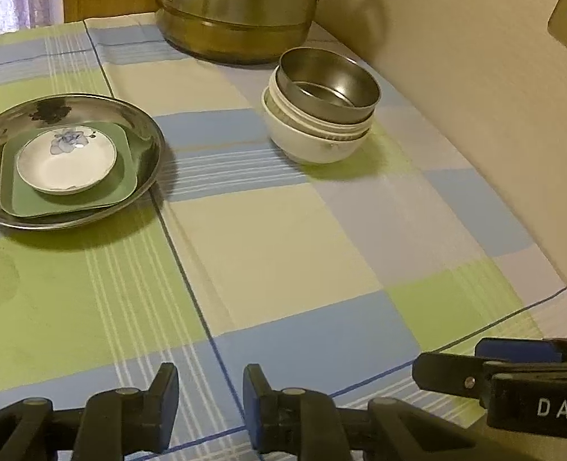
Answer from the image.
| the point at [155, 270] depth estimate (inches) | 13.7 |
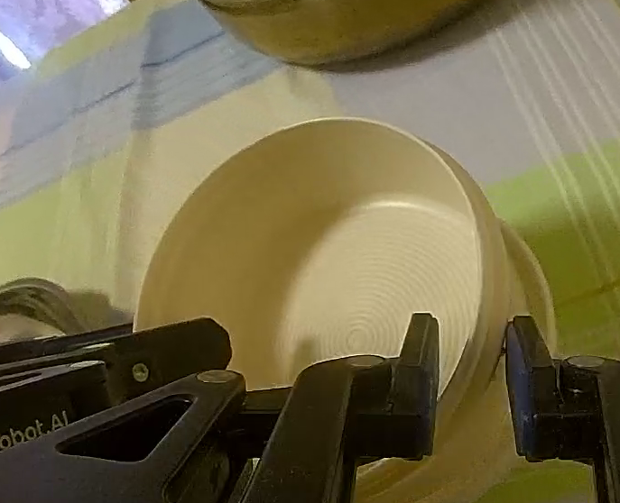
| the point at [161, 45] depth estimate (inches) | 21.6 |
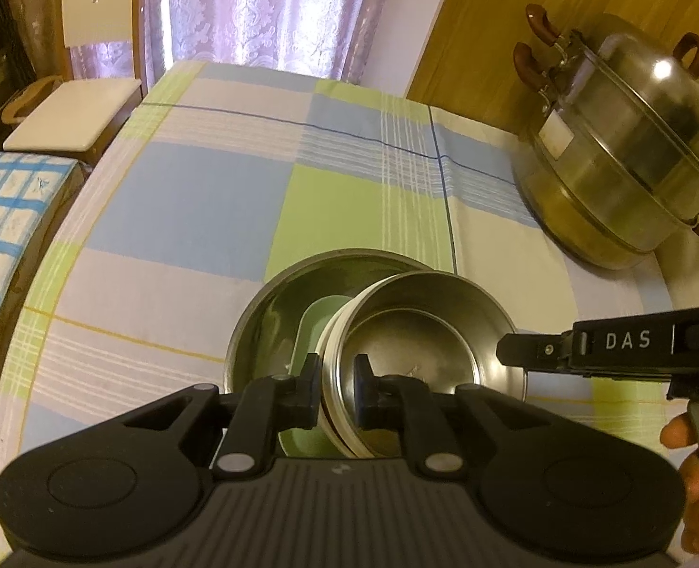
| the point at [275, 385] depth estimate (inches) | 3.9 |
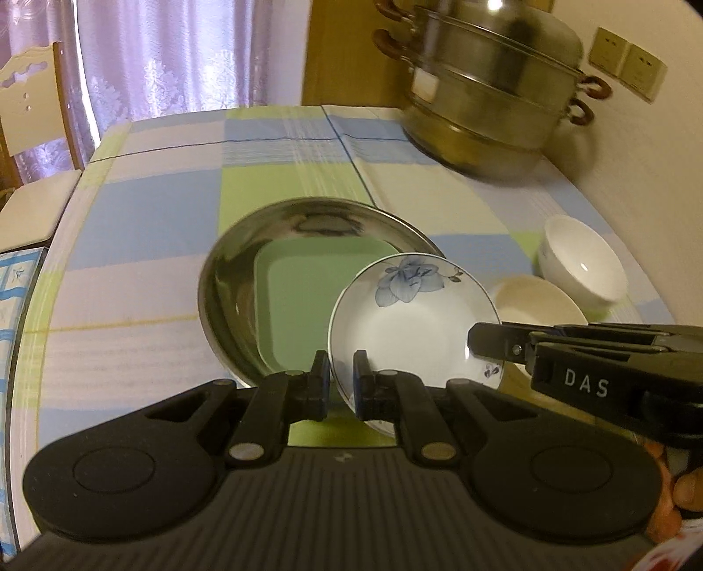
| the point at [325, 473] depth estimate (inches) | 2.1 |
